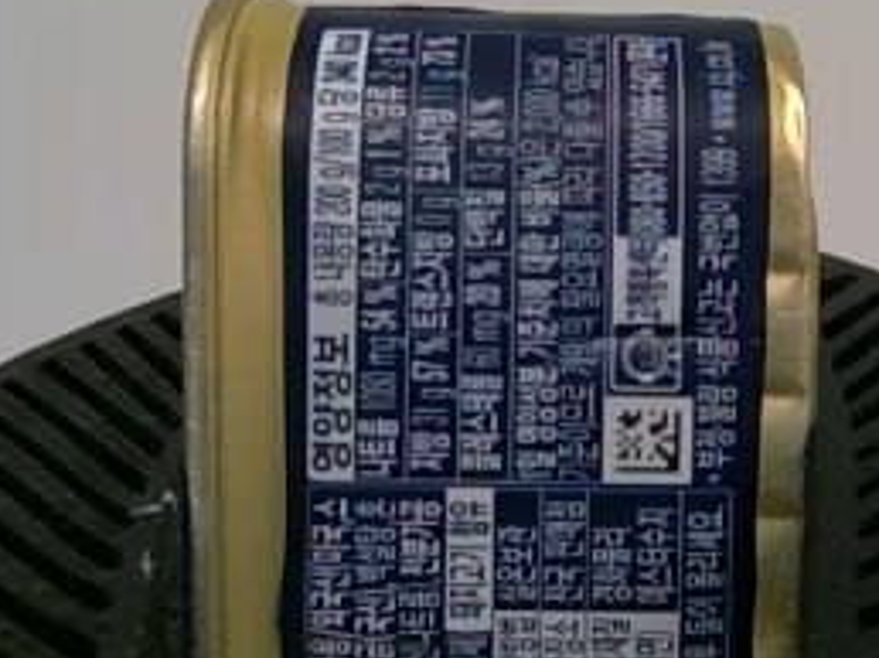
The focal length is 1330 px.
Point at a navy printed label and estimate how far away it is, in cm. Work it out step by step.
Position in the image: (526, 196)
Edges: (291, 529), (751, 533)
Apparent size = √((751 - 291)² + (533 - 529)²) = 460 px
True size ≈ 3.5 cm
Depth = focal length · true size / apparent size = 1330 · 3.5 / 460 = 10.1 cm
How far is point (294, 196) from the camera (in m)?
0.098
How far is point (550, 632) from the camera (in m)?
0.102
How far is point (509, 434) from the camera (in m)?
0.100
